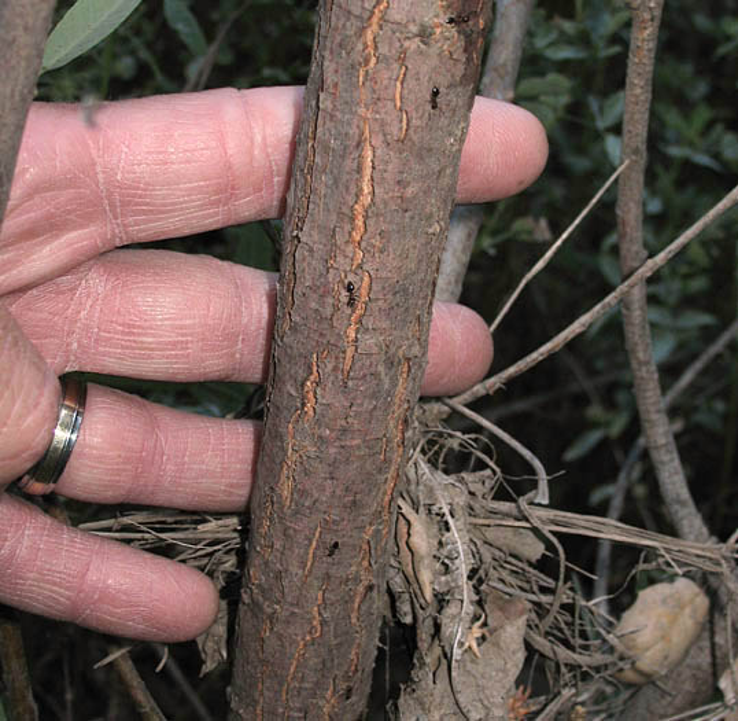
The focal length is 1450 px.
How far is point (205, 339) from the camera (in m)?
0.26
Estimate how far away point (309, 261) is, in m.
0.21
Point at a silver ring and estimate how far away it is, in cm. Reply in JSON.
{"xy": [59, 440], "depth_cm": 25.2}
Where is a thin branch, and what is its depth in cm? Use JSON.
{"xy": [554, 247], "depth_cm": 26.0}
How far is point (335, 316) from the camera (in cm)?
21.4
